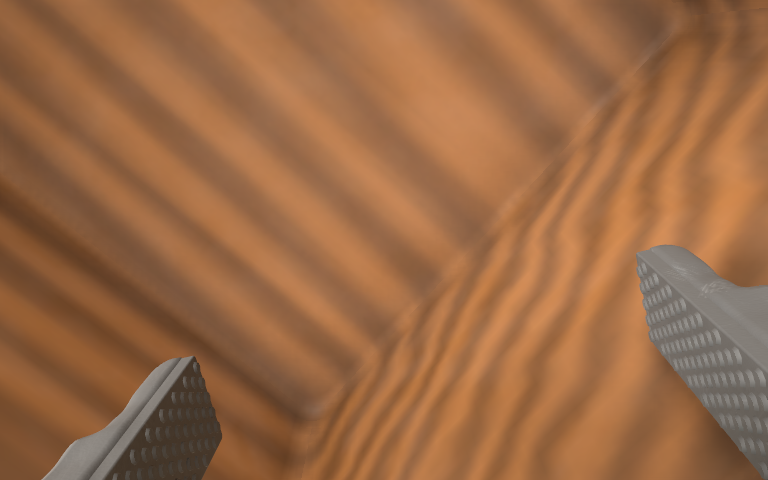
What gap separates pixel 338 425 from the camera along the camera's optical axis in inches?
13.82

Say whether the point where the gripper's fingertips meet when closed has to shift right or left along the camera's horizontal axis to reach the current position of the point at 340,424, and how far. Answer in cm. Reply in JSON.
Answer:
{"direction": "left", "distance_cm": 3.0}

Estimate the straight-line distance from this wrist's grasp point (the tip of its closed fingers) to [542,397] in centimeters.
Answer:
5.9

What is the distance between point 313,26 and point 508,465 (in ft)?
0.692

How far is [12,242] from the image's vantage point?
0.326 metres

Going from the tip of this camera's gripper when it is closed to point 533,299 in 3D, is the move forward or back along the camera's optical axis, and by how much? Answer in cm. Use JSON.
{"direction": "forward", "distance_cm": 8.7}

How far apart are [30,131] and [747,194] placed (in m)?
0.308

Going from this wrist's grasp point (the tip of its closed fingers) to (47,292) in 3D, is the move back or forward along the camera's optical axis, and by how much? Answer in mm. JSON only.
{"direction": "forward", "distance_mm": 134}

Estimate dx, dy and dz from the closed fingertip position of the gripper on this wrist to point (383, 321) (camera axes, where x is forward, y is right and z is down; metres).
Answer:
(0.182, -0.009, 0.013)

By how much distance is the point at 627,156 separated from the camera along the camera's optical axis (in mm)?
285

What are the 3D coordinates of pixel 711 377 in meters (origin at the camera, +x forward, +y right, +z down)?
(0.135, 0.060, 0.025)

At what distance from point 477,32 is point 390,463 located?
189 millimetres

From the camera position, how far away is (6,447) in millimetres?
248

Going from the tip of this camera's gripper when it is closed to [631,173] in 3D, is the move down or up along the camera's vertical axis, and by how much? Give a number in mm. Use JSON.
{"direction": "up", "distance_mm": 52}

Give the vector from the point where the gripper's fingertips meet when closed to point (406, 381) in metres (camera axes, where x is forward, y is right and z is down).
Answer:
(0.135, 0.001, 0.034)

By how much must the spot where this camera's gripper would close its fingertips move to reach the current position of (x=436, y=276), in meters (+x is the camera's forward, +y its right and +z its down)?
(0.174, 0.017, -0.009)

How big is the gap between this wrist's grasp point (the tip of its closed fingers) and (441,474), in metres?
0.078

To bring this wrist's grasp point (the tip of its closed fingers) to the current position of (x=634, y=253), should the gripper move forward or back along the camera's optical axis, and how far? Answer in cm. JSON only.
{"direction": "forward", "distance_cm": 5.0}

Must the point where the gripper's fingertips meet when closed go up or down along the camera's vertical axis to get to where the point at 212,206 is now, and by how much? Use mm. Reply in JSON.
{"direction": "up", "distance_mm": 43}

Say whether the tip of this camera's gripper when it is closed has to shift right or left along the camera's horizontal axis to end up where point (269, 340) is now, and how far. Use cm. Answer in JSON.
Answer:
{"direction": "left", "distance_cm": 6.7}
